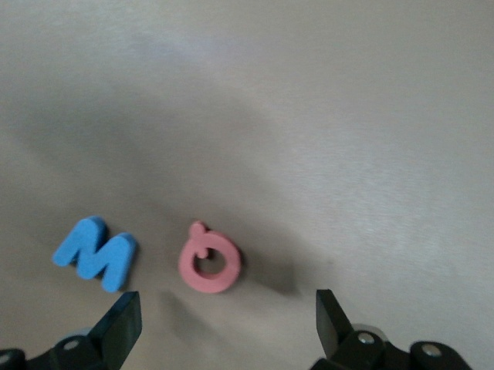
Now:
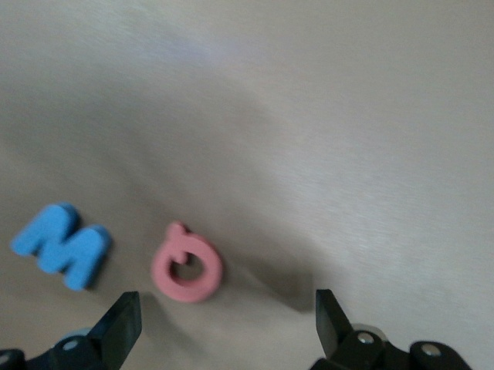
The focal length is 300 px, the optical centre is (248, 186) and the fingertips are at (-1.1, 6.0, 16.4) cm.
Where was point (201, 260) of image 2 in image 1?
[222, 254]
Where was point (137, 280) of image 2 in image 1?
[165, 278]
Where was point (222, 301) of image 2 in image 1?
[242, 290]
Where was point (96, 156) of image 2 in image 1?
[119, 170]
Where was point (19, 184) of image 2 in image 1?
[54, 203]
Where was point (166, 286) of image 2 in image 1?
[192, 280]
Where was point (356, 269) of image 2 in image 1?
[364, 252]
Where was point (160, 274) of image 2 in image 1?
[186, 269]
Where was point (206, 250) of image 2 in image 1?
[225, 245]
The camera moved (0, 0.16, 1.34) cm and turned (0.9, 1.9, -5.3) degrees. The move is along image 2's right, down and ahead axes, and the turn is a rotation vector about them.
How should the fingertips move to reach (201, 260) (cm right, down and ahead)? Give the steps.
Same point in image 1: (222, 254)
Lens distortion: small
Without the rotation = (222, 254) rotated by (-0.9, -1.9, 5.3) degrees = (205, 256)
Parallax in x = 205 − 201 = 4 px, too small to triangulate
Depth ≈ 15.2 cm
Right of the camera = (x − centre x) × depth / focal length = (201 − 248) × 15.2 / 300 = -2.4 cm
Down from the camera = (y − centre y) × depth / focal length = (260 − 186) × 15.2 / 300 = 3.7 cm
Offset = (right, down, depth) − fingertips = (-2.4, 3.7, 15.2) − (-1.1, 6.0, 16.4) = (-1.3, -2.3, -1.2) cm
Between the fingers? no
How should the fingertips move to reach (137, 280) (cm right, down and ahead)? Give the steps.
Same point in image 1: (165, 278)
Lens distortion: small
Without the rotation = (165, 278) rotated by (-0.9, -1.9, 5.3) degrees = (145, 275)
Parallax in x = 145 − 137 = 8 px, too small to triangulate
Depth ≈ 15.3 cm
Right of the camera = (x − centre x) × depth / focal length = (137 − 248) × 15.3 / 300 = -5.7 cm
Down from the camera = (y − centre y) × depth / focal length = (280 − 186) × 15.3 / 300 = 4.8 cm
Offset = (right, down, depth) − fingertips = (-5.7, 4.8, 15.3) − (-1.1, 6.0, 16.4) = (-4.6, -1.2, -1.1) cm
Between the fingers? maybe
